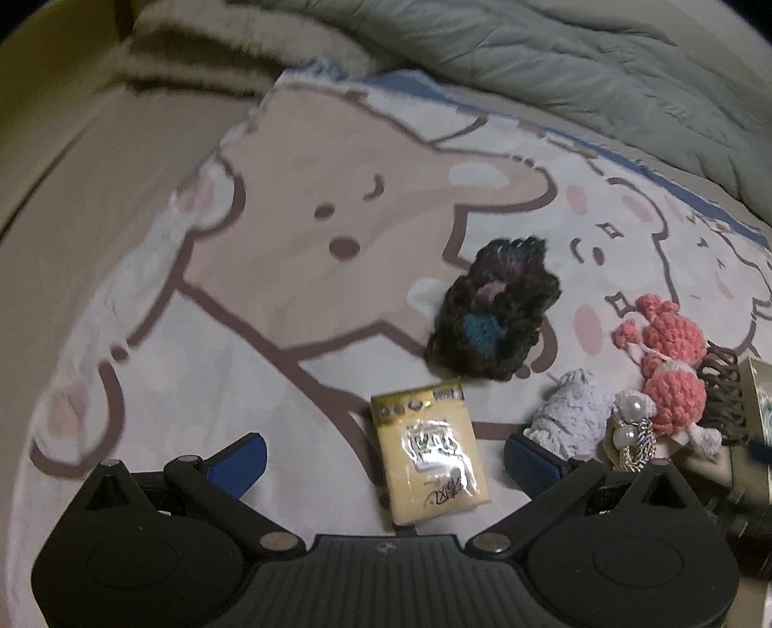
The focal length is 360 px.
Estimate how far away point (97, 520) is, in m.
0.052
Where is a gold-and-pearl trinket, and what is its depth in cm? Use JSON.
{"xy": [632, 430], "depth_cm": 19.2}
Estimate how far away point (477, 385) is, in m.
0.233
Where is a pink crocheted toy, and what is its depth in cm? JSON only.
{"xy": [673, 367], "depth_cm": 20.6}
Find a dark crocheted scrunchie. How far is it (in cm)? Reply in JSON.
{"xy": [495, 309], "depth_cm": 20.3}
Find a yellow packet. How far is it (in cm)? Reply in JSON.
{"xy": [430, 454], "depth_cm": 18.5}
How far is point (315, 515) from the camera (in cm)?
18.6
